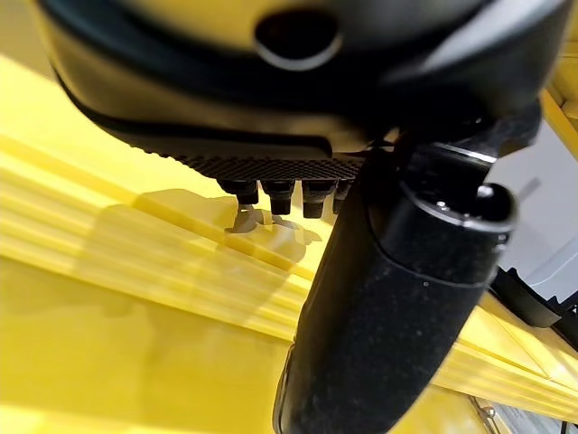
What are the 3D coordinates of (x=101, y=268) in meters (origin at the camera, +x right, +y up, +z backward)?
(-0.096, -0.018, -0.132)

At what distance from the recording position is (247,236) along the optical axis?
0.15 metres

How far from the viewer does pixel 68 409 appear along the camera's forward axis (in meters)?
0.12

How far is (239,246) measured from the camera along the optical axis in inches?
5.91

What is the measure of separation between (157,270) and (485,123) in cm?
14.2

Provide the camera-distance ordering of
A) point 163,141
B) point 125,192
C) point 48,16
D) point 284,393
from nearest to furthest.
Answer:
1. point 48,16
2. point 163,141
3. point 284,393
4. point 125,192

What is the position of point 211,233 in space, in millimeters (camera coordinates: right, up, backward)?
(-47, -2, -143)

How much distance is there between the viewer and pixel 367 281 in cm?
6.5

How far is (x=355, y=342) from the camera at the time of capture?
0.07 meters

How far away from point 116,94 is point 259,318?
130mm

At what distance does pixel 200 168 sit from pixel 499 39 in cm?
7.6

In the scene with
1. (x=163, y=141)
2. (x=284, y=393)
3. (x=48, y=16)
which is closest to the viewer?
(x=48, y=16)

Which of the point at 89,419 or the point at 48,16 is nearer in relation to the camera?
the point at 48,16

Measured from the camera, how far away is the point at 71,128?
15.0 cm

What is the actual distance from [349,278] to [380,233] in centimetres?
1.4

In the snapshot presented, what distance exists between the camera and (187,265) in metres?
0.14

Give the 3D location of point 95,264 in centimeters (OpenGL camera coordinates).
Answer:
(-9.8, -1.6, -13.0)

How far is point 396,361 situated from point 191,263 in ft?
0.35

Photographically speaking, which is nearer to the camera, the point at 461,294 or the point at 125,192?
the point at 461,294

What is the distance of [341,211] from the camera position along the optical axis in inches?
2.97

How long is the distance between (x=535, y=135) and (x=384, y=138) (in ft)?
0.11

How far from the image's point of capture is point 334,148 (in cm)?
6.2

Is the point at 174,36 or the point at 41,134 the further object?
the point at 41,134
